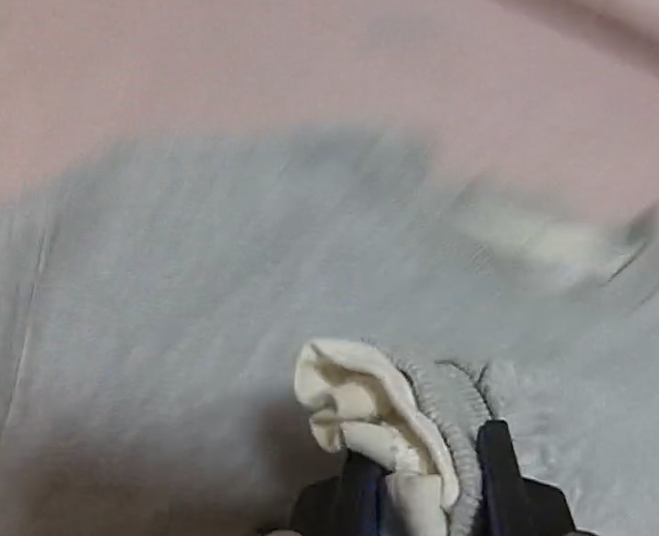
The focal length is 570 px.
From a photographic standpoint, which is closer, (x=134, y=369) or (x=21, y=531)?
(x=21, y=531)

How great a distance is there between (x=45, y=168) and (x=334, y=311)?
12.4 centimetres

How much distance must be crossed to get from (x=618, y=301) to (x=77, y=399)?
20.5 cm

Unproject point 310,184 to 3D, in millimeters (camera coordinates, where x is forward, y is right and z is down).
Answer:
(212, -8, -31)

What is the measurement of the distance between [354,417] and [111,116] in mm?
174

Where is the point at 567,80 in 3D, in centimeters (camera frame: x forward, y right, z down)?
(34.1, 15.4, -12.8)

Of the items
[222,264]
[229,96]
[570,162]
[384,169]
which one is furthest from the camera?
[570,162]

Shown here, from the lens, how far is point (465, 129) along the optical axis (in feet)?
0.894

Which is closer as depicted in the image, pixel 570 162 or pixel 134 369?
pixel 134 369

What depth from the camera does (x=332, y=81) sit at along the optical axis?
268mm

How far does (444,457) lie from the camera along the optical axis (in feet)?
0.322

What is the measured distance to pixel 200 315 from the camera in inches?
6.79

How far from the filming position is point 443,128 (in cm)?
26.8

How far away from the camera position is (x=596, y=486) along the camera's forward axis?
0.164 metres

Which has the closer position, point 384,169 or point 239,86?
point 384,169

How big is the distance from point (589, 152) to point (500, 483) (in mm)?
262

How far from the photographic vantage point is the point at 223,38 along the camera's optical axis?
0.269 meters

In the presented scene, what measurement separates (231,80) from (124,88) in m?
0.050

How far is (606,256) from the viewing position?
0.229 metres

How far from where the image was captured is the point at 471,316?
194mm

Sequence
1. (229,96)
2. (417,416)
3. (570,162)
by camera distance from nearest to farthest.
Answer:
1. (417,416)
2. (229,96)
3. (570,162)

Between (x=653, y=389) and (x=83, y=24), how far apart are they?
1.028 ft

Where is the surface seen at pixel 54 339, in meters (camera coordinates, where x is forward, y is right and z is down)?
(0.155, -0.083, 0.020)
